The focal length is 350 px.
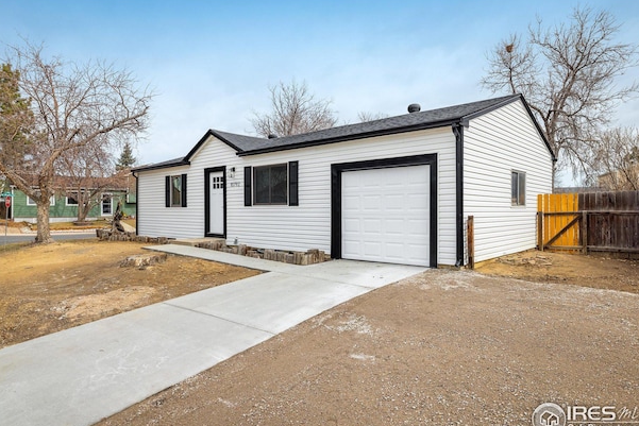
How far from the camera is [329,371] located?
3028 mm

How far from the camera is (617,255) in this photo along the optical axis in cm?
887

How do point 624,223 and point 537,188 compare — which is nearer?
point 624,223

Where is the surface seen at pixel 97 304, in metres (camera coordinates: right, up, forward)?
(-3.42, -1.41, 5.41)

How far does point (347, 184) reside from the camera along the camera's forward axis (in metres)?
8.64

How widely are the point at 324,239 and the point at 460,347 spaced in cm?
582

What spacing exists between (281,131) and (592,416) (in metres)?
27.7

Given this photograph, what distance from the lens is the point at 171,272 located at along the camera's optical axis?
7599 mm

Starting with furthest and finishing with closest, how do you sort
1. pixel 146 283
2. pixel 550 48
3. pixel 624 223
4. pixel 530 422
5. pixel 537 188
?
pixel 550 48 → pixel 537 188 → pixel 624 223 → pixel 146 283 → pixel 530 422

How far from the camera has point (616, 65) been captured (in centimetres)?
1634

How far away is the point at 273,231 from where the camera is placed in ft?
33.6

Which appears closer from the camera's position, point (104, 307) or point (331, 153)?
point (104, 307)

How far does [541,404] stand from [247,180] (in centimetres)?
957

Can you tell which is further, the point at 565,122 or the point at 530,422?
the point at 565,122

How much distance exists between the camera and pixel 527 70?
18.7 metres

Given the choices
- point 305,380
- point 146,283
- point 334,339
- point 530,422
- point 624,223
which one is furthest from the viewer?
point 624,223

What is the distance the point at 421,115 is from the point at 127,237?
12.0 meters

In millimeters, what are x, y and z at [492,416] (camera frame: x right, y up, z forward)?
(1140, -1343, 2282)

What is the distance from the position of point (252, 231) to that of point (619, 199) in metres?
10.0

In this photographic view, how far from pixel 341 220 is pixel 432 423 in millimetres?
6582

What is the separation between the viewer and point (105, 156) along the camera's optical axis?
16.3 m

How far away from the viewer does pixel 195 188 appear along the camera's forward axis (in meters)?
12.7

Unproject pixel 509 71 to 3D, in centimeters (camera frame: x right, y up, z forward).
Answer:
(1035, 769, 1909)
